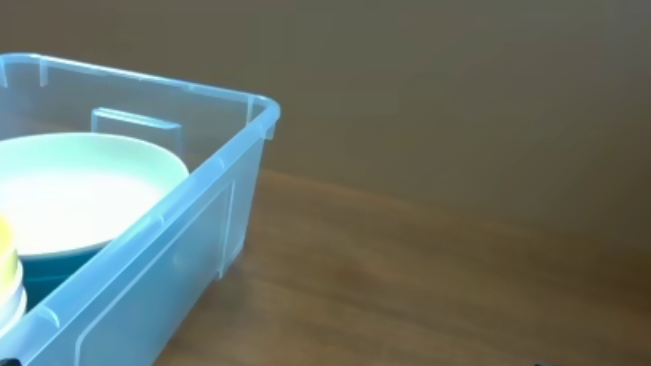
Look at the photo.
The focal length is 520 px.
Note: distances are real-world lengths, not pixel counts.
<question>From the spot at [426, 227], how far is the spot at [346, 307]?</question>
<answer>Approximately 18.3 centimetres</answer>
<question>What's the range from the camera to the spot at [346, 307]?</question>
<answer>Approximately 41.8 centimetres</answer>
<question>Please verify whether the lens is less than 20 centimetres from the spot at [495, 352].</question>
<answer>No</answer>
